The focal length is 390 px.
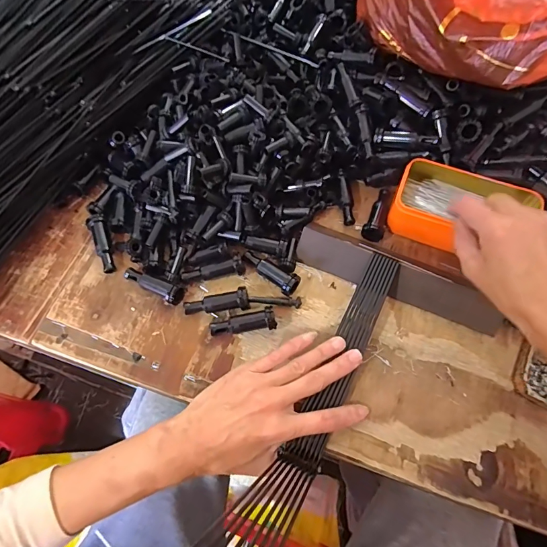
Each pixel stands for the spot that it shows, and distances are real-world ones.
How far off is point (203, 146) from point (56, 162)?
156 millimetres

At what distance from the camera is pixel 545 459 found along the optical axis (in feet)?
1.151

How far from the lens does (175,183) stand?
0.413m

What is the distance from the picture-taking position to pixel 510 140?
429 millimetres

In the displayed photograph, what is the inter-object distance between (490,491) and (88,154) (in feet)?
1.726

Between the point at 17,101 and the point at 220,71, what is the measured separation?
0.721 feet

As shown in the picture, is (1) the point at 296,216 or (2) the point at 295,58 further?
(2) the point at 295,58

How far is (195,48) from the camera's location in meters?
0.474

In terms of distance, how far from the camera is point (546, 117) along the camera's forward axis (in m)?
0.453

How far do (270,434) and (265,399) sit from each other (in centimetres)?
2.9

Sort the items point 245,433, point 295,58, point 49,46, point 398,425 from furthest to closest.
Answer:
1. point 295,58
2. point 49,46
3. point 398,425
4. point 245,433

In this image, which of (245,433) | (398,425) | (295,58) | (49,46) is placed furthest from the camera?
(295,58)

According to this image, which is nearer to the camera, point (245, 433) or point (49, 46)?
point (245, 433)

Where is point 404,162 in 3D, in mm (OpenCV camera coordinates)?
(147, -124, 438)

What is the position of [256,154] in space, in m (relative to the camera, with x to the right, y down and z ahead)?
(-0.019, -0.130, 0.427)

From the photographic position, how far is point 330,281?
42.3 cm

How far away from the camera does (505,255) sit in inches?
12.51

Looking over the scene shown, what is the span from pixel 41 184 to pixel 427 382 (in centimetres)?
44.4

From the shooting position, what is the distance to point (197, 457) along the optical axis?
0.333m

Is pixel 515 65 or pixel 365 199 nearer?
pixel 515 65

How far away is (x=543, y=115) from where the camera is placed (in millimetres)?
453

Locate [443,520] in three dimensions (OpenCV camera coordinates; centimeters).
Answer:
(16.9, 24.5, 38.8)

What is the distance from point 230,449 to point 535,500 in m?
0.266
